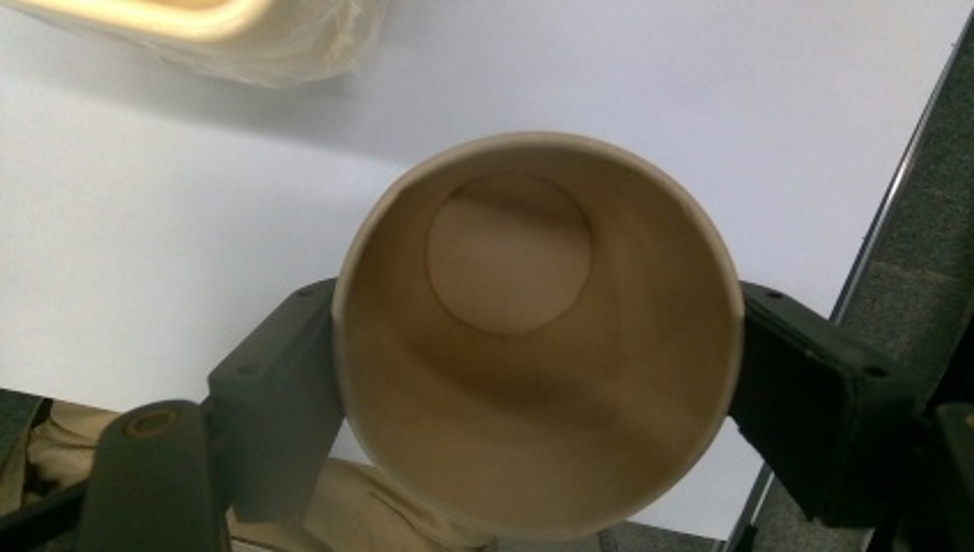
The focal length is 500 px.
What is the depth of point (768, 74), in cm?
30.3
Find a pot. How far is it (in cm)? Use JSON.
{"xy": [217, 35], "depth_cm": 14.7}
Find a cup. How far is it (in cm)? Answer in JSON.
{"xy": [540, 334], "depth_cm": 17.7}
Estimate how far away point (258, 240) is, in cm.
31.6
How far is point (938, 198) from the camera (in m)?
1.076
